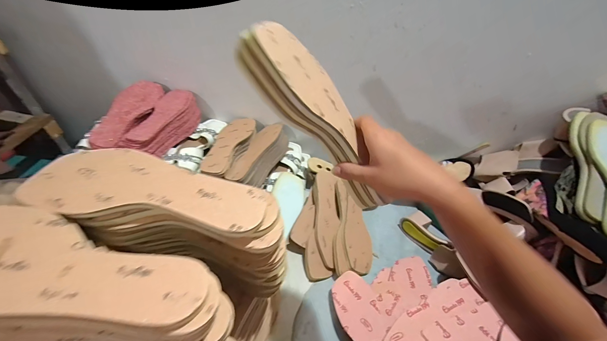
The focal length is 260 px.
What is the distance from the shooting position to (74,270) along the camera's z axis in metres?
0.198

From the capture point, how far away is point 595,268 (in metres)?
0.476

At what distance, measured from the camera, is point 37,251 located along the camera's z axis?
20.9 cm

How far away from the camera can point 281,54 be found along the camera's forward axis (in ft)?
0.812

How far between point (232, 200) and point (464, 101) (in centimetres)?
66.8

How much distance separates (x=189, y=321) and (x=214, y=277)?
35 mm

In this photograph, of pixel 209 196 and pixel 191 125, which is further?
pixel 191 125

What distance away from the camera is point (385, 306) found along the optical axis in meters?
0.520

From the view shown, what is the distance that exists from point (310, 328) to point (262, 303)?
18.1 centimetres

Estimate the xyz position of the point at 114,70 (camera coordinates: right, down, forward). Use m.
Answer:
(-0.581, -0.308, 0.799)

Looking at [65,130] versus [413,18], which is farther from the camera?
[65,130]

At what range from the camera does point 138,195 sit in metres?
0.248

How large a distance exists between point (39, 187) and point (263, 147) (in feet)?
1.534

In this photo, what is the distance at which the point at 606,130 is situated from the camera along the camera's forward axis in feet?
1.718

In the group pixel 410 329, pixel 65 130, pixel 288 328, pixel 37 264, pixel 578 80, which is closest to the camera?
pixel 37 264

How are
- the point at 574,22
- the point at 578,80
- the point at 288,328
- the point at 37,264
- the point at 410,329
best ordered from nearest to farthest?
the point at 37,264 → the point at 410,329 → the point at 288,328 → the point at 574,22 → the point at 578,80

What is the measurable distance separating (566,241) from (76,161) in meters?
0.782

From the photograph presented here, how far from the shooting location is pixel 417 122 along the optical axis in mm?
739

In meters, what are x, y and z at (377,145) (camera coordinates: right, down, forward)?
(0.076, -0.025, 0.268)

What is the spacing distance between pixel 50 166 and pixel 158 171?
121mm

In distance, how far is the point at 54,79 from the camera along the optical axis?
86.5 centimetres

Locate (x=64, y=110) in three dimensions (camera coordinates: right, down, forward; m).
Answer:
(-0.857, -0.217, 0.935)
